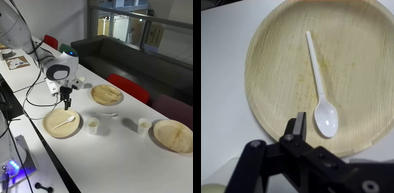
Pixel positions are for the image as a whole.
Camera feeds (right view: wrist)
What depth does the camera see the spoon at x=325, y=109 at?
29.1 cm
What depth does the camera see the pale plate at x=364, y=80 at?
28.5 cm
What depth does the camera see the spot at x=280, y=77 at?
29.1 cm
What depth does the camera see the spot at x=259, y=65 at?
28.6 cm
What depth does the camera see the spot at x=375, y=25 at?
26.1 cm
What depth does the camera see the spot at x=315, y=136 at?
28.9 cm
